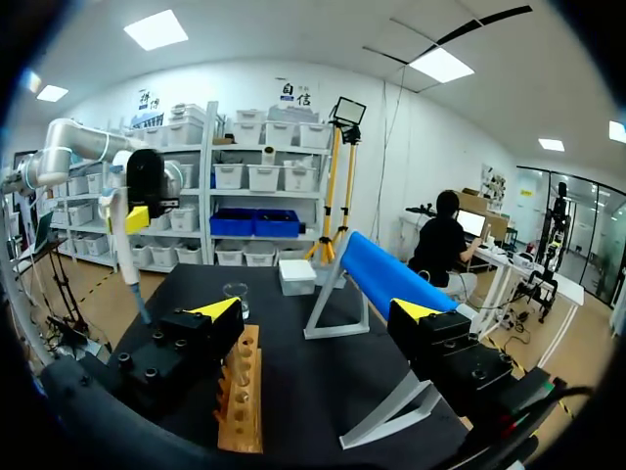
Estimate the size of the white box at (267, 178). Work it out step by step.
Real size: about 25.2 cm
Endpoints: (249, 178), (278, 178)
Size in pixels = 278 - 249 = 29 px
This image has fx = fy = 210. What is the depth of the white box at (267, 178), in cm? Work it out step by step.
Depth = focal length * real size / size in pixels = 210 * 25.2 / 29 = 182.5 cm
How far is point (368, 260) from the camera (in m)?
0.310
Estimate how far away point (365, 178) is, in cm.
253.5
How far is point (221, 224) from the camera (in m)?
1.761
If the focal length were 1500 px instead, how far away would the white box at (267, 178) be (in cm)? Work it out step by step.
Depth = focal length * real size / size in pixels = 1500 * 25.2 / 29 = 1303.4 cm
